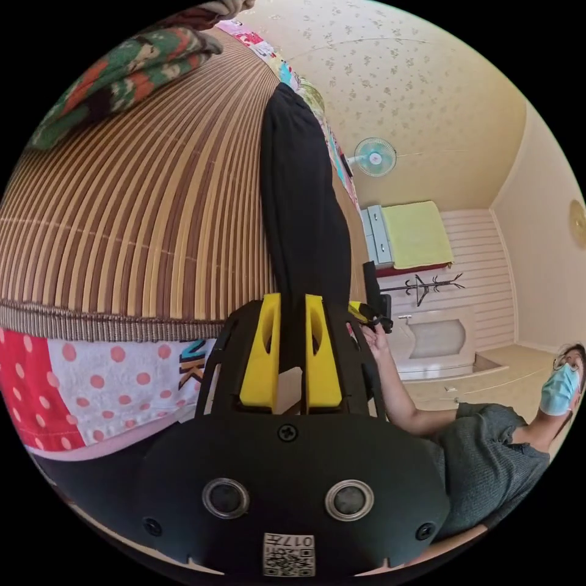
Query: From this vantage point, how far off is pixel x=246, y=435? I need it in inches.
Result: Pixel x=246, y=435 sits about 1.7 inches away.
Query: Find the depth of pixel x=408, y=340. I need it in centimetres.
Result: About 215.5 centimetres.
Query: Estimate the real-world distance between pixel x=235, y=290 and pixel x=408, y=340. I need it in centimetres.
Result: Around 270.2 centimetres.
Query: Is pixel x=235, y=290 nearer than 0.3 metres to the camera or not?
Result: yes
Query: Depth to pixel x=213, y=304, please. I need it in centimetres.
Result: It's 11.5 centimetres away.
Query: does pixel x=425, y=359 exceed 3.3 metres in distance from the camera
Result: no
